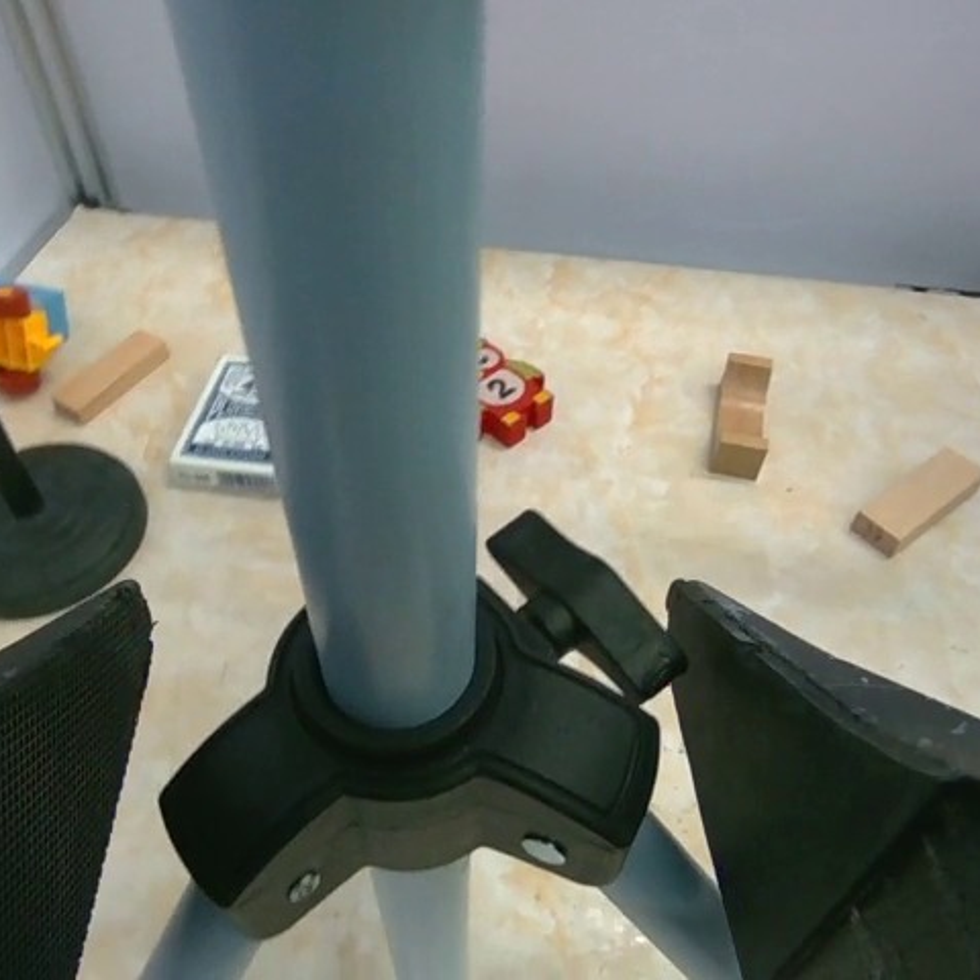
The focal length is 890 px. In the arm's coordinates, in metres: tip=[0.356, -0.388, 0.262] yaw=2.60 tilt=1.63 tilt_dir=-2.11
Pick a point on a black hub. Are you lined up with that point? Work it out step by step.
Black hub: pixel (417, 766)
Going straight down, the gripper lands: below the image
Offset right in the image ≈ 0.004 m
Offset up in the image ≈ -0.041 m (measured in the arm's xy plane; from this camera angle, the point appears above the landing spot)
Image right, in the arm's axes = (cos(yaw), sin(yaw)) = (cos(2.60), sin(2.60)) = (-0.857, 0.516)
Image up, in the arm's axes = (-sin(yaw), cos(yaw)) = (-0.516, -0.857)
Move = offset right × image right + offset up × image up = 0.004 × (-0.857, 0.516) + (-0.041) × (-0.516, -0.857) = (0.018, 0.037) m
Target = tip + move = (0.356, -0.388) + (0.018, 0.037) = (0.374, -0.351) m
Distance to move = √(0.018² + 0.037²) = 0.041 m
Lined up (within 0.02 m)? 0.041 ≥ 0.02, so no
